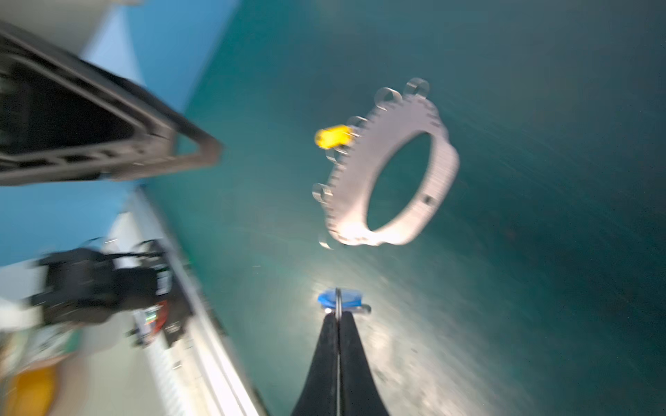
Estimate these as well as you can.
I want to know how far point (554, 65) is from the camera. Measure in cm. 20.4 cm
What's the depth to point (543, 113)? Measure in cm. 20.0 cm
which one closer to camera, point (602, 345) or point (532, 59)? point (602, 345)
